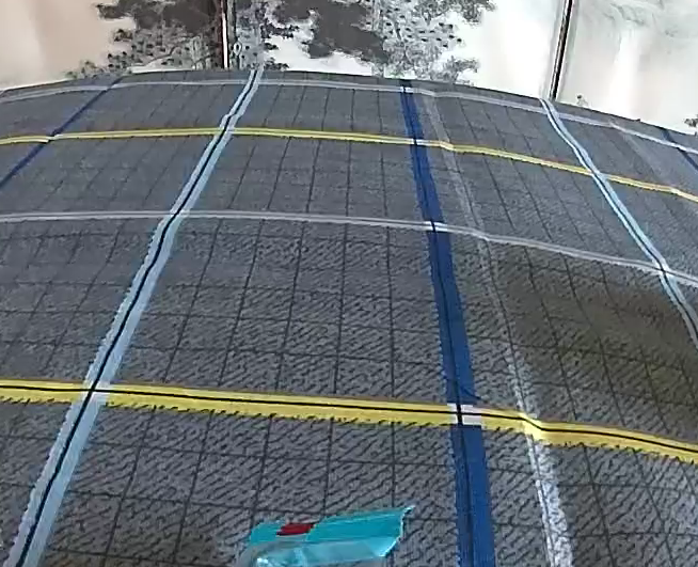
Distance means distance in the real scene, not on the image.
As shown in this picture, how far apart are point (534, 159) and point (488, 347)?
0.629ft

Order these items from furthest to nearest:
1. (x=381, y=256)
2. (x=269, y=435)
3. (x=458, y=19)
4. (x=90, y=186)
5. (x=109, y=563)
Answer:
1. (x=458, y=19)
2. (x=90, y=186)
3. (x=381, y=256)
4. (x=269, y=435)
5. (x=109, y=563)

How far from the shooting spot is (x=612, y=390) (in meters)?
0.19

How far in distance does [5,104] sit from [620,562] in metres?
0.47

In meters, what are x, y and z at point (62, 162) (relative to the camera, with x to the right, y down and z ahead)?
(-0.145, -0.071, 0.320)

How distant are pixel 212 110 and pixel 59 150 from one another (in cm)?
9.7

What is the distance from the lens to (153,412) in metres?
0.17

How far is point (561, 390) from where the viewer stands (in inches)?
7.49

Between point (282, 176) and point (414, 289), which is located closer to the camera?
point (414, 289)

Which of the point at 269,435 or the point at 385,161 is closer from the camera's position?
the point at 269,435

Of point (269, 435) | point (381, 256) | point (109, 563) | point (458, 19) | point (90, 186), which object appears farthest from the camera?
point (458, 19)

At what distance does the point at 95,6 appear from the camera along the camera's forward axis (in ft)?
2.77

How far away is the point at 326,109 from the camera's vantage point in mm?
398

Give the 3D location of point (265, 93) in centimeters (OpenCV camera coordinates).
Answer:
(-5.1, -12.9, 42.4)

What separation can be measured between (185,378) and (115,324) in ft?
0.12

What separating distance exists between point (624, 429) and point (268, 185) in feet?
0.60

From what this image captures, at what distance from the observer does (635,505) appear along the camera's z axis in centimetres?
15.3

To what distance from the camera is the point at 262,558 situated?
0.11m

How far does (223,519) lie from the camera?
5.52 inches

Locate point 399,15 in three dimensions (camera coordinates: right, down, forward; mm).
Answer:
(78, -388, 884)

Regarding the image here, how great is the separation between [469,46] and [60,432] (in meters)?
0.90

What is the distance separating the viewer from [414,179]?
0.31 m

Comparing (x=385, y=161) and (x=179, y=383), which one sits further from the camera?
(x=385, y=161)
